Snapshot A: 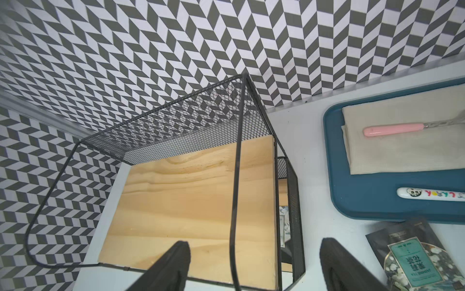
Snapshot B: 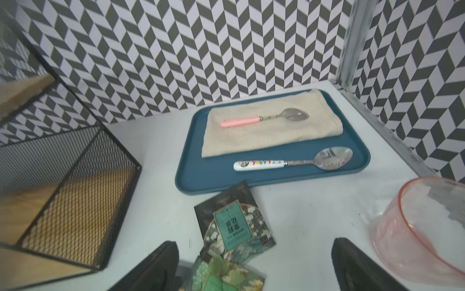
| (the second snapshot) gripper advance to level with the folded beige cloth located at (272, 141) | 22 centimeters |
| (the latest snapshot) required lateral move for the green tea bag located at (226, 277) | Left |
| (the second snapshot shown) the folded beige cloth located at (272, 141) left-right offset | Right: 5 centimeters |
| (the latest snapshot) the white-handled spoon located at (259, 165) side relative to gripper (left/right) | Right |
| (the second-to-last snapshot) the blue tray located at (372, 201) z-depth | 28 centimeters |
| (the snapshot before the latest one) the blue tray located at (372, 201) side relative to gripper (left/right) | Right |
